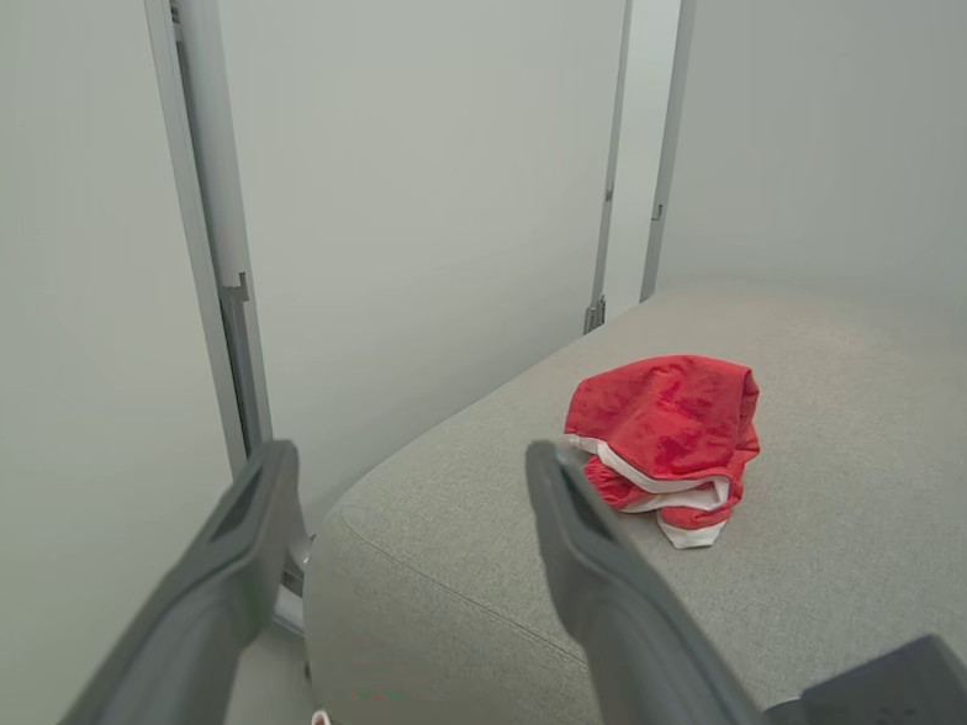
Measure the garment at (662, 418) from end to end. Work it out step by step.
Actual size ≈ 14.0 cm
Opposite edges: (662, 356), (662, 530)
Apparent size = 530 − 356 = 174 px
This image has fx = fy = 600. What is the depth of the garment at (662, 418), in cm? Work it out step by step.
Distance from the camera = focal length × actual size ÷ apparent size = 600 × 14.0 ÷ 174 = 48.3 cm
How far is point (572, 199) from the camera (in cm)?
130.7
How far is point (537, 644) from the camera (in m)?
0.422
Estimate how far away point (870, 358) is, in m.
0.778
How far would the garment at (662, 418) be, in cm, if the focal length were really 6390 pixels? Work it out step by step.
Distance from the camera = focal length × actual size ÷ apparent size = 6390 × 14.0 ÷ 174 = 514.1 cm
